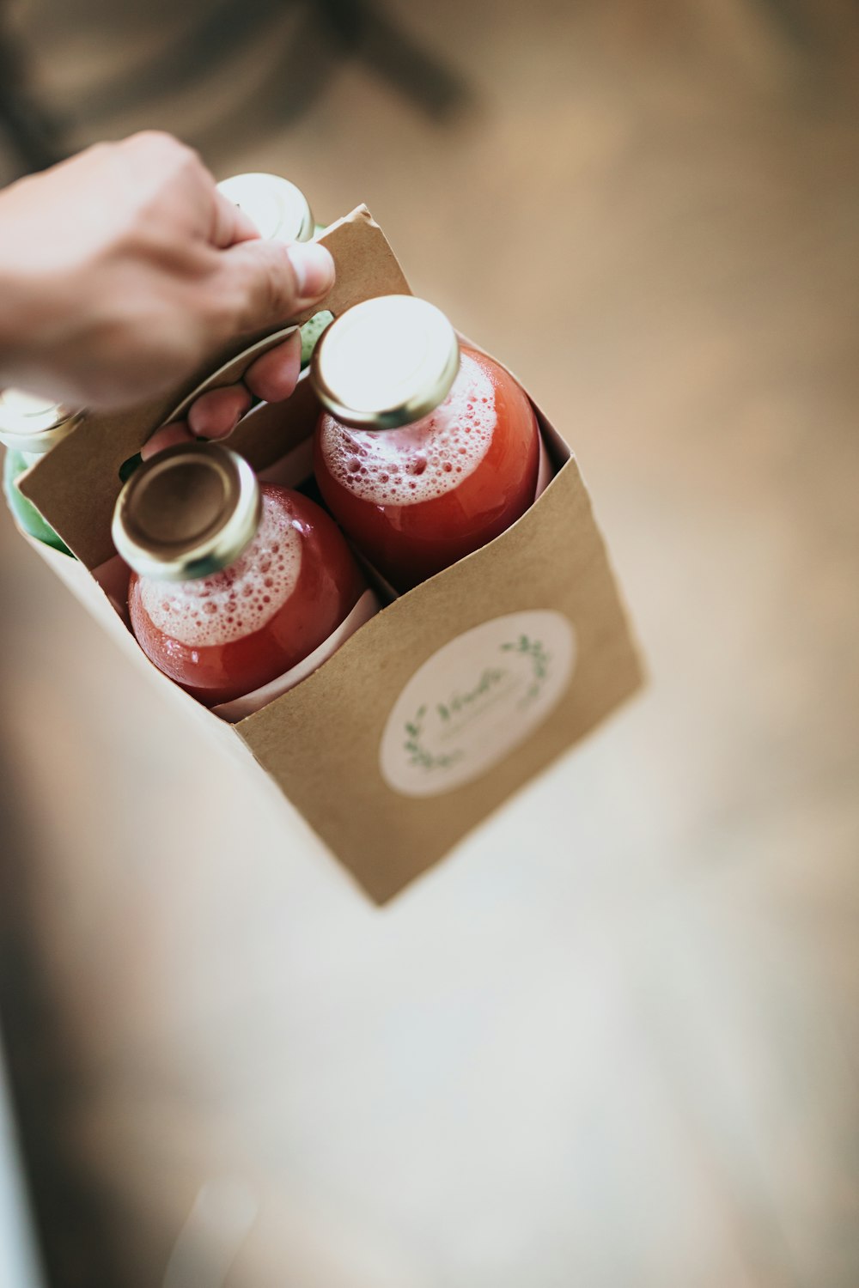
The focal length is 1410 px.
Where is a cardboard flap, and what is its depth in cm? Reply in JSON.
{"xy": [123, 434], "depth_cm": 40.6}
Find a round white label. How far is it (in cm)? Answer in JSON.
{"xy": [477, 702], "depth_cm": 49.2}
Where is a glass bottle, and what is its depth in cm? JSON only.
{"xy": [417, 440], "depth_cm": 41.1}
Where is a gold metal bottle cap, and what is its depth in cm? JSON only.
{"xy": [386, 362], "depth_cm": 38.8}
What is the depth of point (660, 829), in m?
0.56
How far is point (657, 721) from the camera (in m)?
0.58
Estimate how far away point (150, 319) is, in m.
0.36
